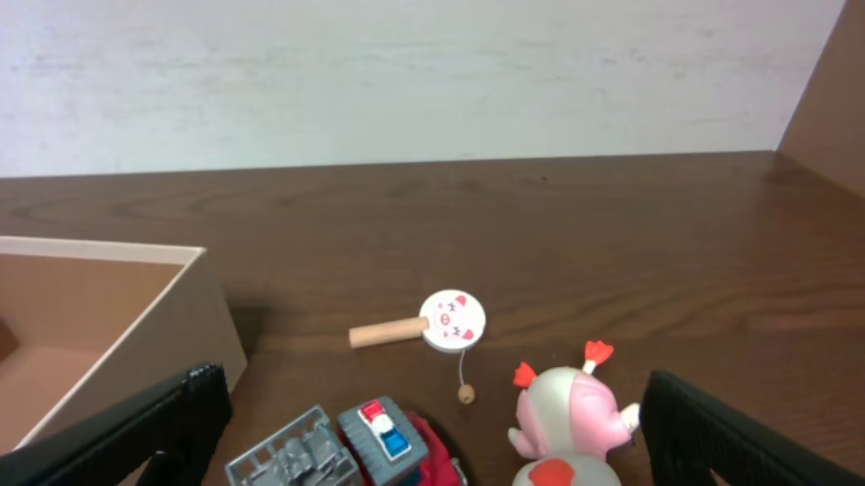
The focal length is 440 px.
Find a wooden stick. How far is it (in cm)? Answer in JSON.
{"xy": [403, 330], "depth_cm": 32.6}
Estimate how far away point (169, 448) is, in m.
0.08
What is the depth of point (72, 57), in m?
0.52
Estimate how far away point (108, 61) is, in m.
0.52
